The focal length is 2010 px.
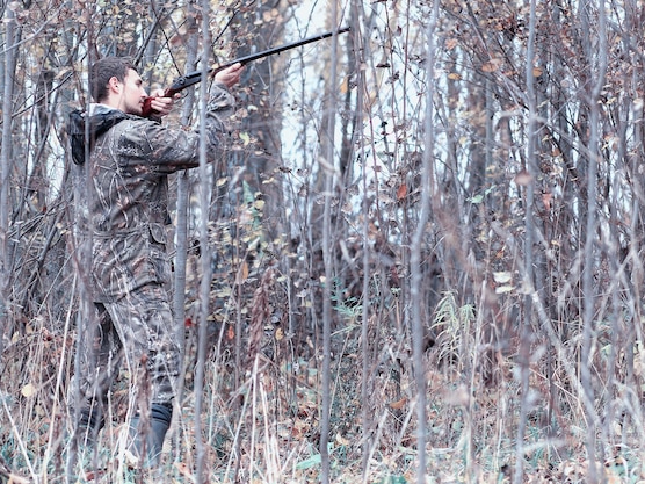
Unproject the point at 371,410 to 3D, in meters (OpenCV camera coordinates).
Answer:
(0.22, 0.73, 8.79)

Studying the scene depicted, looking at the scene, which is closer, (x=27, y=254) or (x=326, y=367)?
(x=326, y=367)

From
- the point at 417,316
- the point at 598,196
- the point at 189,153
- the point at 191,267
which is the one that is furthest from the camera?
the point at 191,267

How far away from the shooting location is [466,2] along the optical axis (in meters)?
10.2

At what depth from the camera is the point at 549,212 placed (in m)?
10.0

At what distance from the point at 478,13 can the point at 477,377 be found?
2.31 metres

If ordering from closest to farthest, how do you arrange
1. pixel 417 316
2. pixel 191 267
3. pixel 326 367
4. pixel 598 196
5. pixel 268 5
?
1. pixel 417 316
2. pixel 326 367
3. pixel 598 196
4. pixel 191 267
5. pixel 268 5

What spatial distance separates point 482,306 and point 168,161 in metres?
2.48

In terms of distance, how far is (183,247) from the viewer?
30.3 feet

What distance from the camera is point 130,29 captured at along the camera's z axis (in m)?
12.3

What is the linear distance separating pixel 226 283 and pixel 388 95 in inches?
83.3

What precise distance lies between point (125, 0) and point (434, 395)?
2.78m

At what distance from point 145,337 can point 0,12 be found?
2.31 metres

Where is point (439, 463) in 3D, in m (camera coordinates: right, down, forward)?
(0.41, 0.79, 7.13)

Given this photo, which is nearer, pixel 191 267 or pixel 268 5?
pixel 191 267

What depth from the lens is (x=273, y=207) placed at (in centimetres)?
1514

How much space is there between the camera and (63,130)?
12.2 metres

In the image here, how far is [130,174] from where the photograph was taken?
335 inches

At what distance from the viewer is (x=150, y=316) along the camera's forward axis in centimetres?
818

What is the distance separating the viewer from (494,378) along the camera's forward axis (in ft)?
27.9

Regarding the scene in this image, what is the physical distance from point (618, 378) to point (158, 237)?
7.15 ft

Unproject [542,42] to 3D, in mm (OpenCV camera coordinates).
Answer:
(1151, -1044, 10524)

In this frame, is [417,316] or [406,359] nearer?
[417,316]
